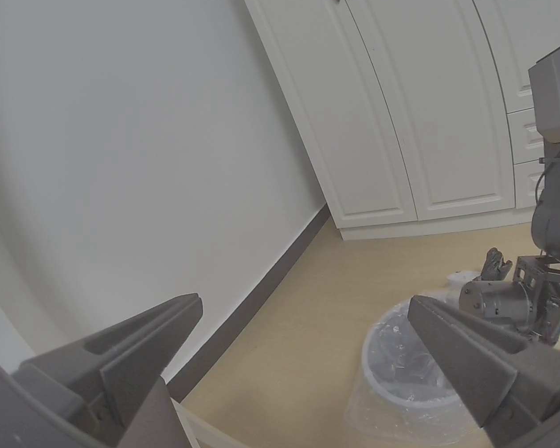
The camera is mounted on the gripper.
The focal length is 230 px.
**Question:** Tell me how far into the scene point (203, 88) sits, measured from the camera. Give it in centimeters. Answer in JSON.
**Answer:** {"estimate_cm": 81.0}

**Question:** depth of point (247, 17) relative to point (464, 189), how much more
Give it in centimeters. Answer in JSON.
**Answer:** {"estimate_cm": 28.0}

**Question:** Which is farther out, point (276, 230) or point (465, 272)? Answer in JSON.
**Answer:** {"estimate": "point (276, 230)"}

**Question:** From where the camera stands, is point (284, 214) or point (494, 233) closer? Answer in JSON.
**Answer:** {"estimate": "point (494, 233)"}

